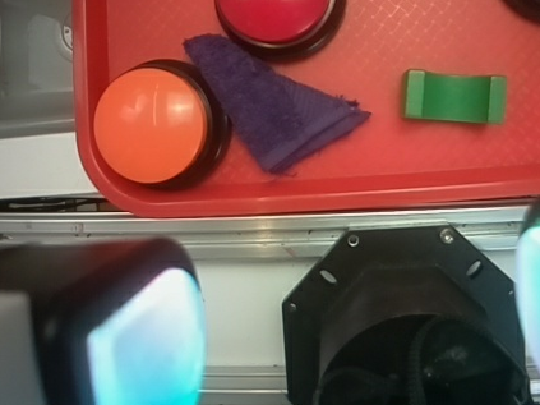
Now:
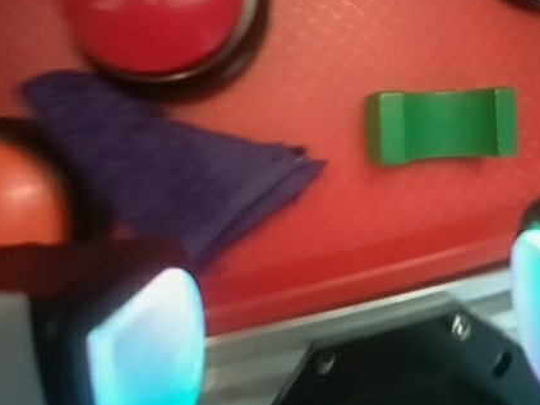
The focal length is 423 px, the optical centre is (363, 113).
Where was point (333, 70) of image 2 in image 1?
[383, 52]
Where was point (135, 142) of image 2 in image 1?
[251, 84]
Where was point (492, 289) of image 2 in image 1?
[476, 219]
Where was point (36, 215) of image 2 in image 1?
[191, 118]
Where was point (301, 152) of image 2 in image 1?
[355, 104]
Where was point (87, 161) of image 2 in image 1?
[221, 92]
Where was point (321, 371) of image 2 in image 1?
[350, 244]
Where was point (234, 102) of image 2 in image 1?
[314, 67]
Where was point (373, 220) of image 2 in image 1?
[398, 158]
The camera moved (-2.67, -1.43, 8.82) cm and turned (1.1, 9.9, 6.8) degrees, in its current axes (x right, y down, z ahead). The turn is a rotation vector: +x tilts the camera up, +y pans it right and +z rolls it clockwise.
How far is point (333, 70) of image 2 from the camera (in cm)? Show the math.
Match in image 1: (383, 52)
Lens distortion: small
Without the rotation = (383, 52) rotated by (-1.1, -9.9, -6.8) degrees = (303, 62)
Disparity in x = 303 - 333 = -30 px
Pixels from centre = 303 - 363 = -60 px
Depth = (focal length * move right - pixels from centre * move ahead) / disparity = (423 * (-2.67) - (-60) * 8.82) / (-30) = (-1129.41 - (-529.2)) / (-30) = -600.21 / (-30) = 20.0 cm
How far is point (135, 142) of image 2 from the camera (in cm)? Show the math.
Match in image 1: (251, 84)
Lens distortion: small
Without the rotation = (251, 84) rotated by (-1.1, -9.9, -6.8) degrees = (166, 109)
Disparity in y = 109 - 142 = -33 px
Pixels from centre = 109 - 113 = -4 px
Depth = (focal length * move down - pixels from centre * move ahead) / disparity = (423 * (-1.43) - (-4) * 8.82) / (-33) = (-604.89 - (-35.28)) / (-33) = -569.61 / (-33) = 17.3 cm
